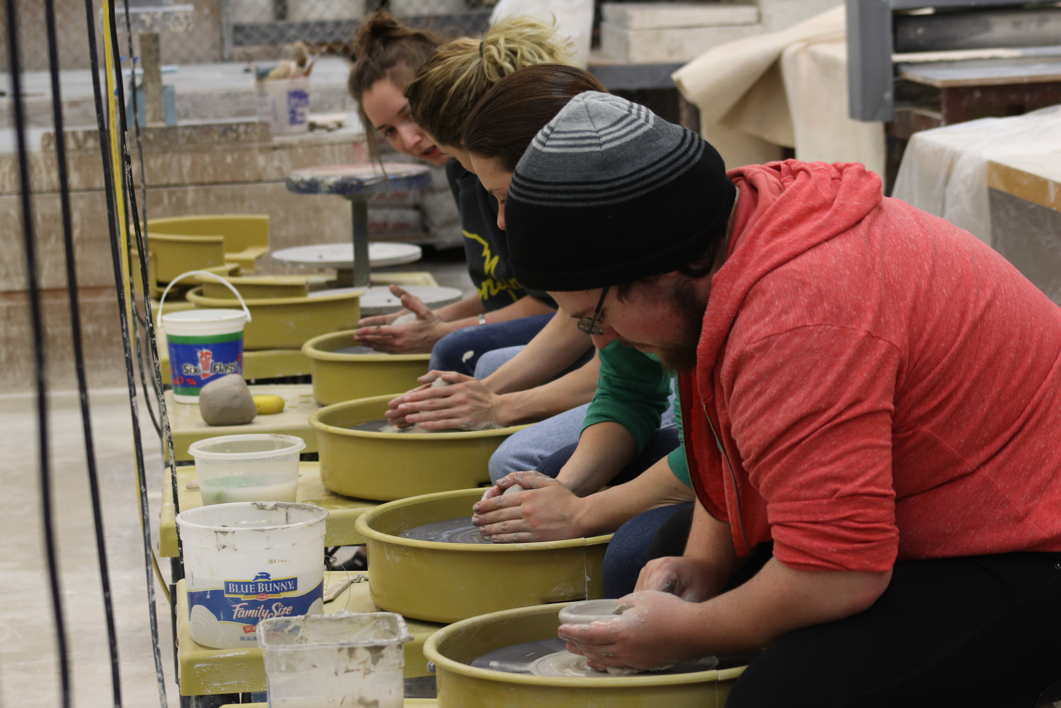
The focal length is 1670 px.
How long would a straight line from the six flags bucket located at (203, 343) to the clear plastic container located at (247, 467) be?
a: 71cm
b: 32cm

a

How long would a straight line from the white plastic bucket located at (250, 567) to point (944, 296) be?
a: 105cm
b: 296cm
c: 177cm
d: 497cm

a

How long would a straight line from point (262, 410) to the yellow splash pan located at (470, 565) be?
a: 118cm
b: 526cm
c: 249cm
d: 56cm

a

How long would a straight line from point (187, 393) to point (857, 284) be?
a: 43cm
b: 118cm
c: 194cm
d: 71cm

c

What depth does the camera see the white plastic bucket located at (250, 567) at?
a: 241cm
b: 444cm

a

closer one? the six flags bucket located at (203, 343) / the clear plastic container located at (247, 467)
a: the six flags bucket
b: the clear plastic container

b

